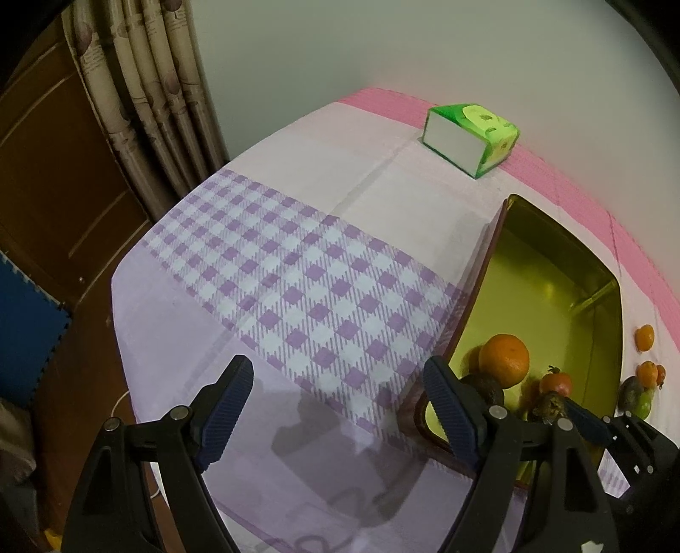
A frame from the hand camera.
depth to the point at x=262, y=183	26.9 cm.
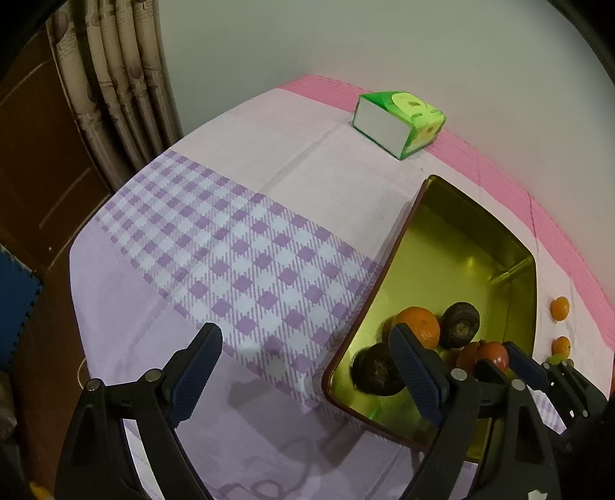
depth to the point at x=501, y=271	22.5 cm.
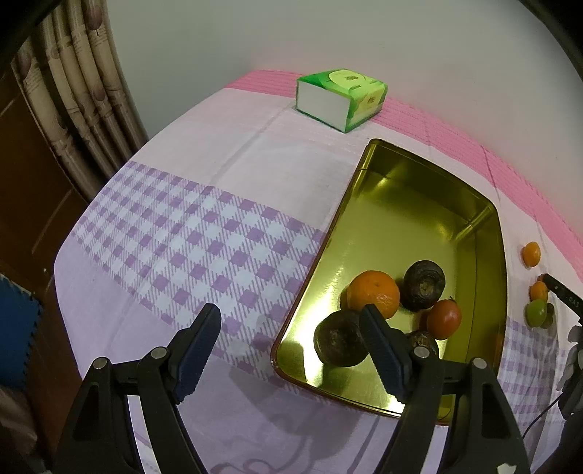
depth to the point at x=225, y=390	13.8 cm.
